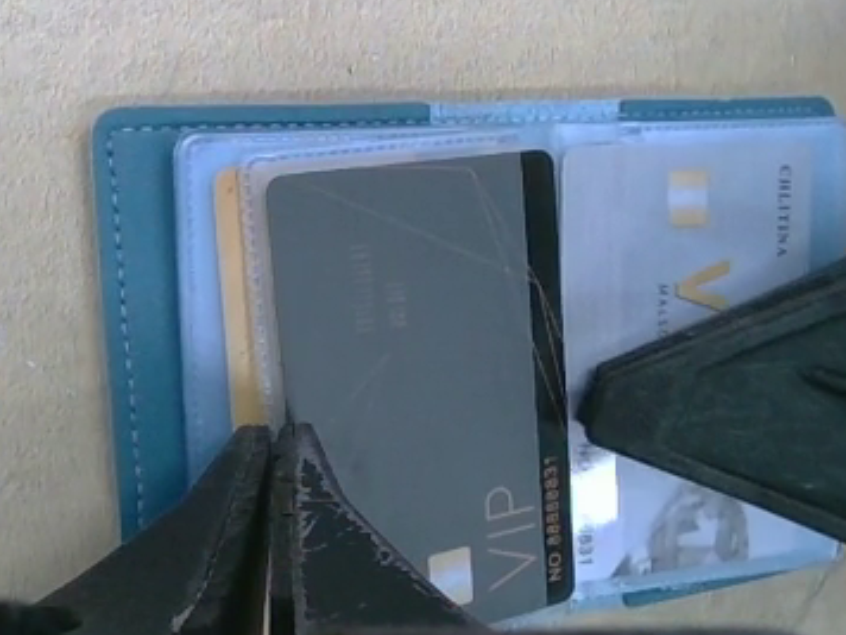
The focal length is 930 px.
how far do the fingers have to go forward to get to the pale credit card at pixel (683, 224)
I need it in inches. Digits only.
1.9

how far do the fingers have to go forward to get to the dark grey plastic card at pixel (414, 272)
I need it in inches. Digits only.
1.1

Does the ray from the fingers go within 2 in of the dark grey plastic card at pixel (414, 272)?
yes

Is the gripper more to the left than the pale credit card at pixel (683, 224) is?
yes

